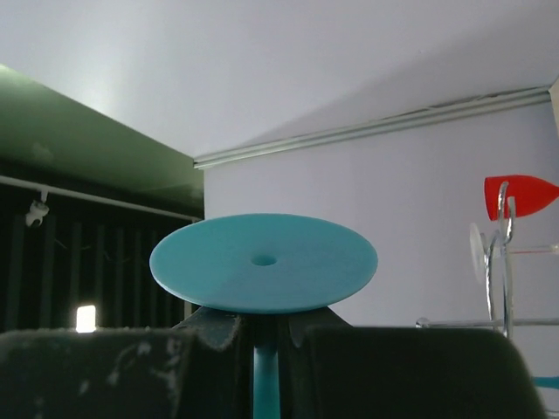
I'd like the distance from the camera to point (78, 244). Answer in mm. Answer: Approx. 2053 mm
Is point (313, 75) more distant from the camera than 400 mm? Answer: Yes
Of point (521, 22) and point (7, 159), which one is farther from the camera? Answer: Point (7, 159)
Which one is less deep in the scene, point (438, 279) or point (329, 320)? Answer: Point (329, 320)
Tell me the distance from the camera to point (493, 165). Answer in mm. Answer: Approx. 801 mm
